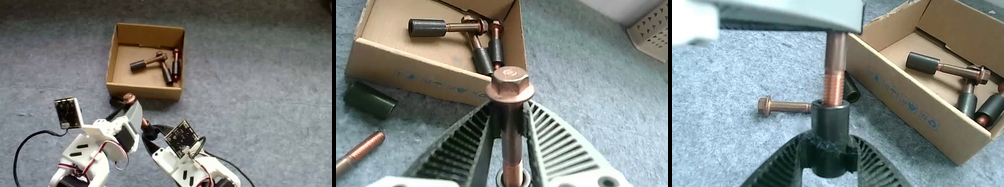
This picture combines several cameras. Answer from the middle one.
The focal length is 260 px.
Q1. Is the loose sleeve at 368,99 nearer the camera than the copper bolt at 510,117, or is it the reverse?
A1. The copper bolt, by the look of it.

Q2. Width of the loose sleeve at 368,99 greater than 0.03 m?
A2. No.

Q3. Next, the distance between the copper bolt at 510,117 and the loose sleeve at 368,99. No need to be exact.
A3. Straight line: 14 cm.

